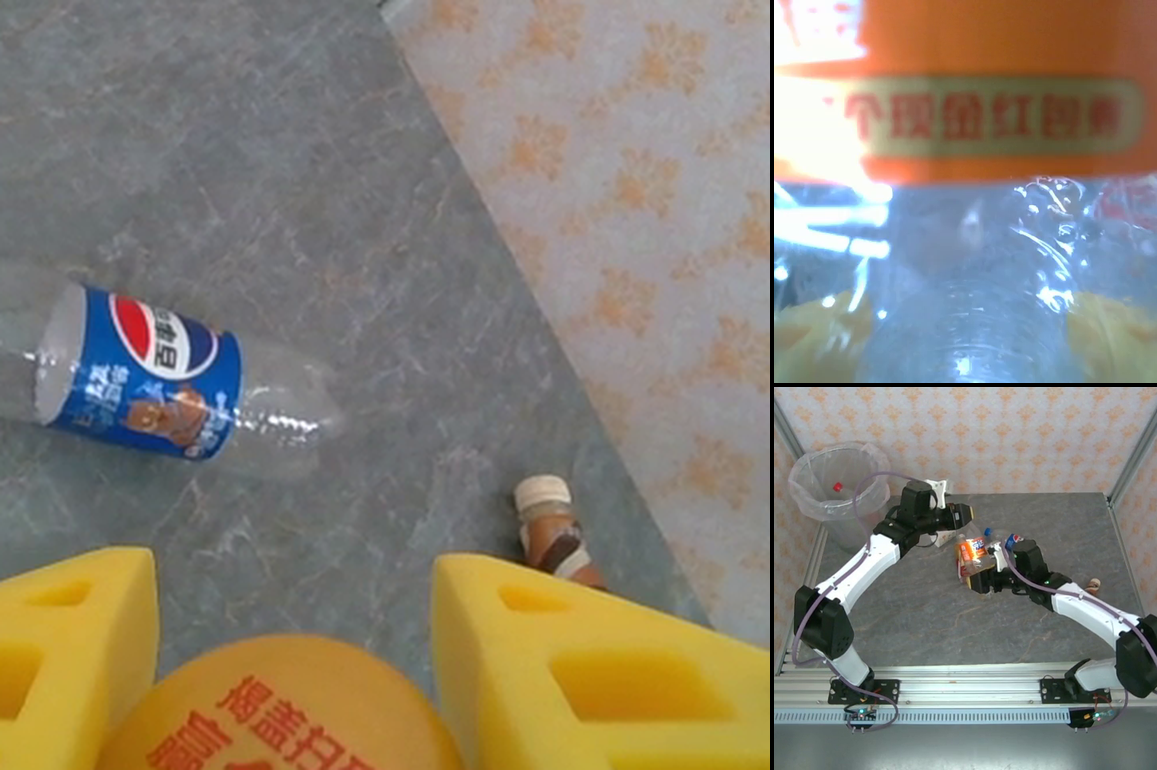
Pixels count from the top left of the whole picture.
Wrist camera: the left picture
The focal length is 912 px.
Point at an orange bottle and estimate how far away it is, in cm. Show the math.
Pixel: (283, 743)
Edges: (123, 722), (441, 722)
Size in the image = 441 − 123 = 318 px
Physical size ≈ 2.7 cm
Depth = focal length × physical size ÷ size in the image = 912 × 2.7 ÷ 318 = 7.7 cm
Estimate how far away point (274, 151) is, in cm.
57.8
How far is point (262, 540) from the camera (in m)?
0.441
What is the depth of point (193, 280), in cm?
48.8
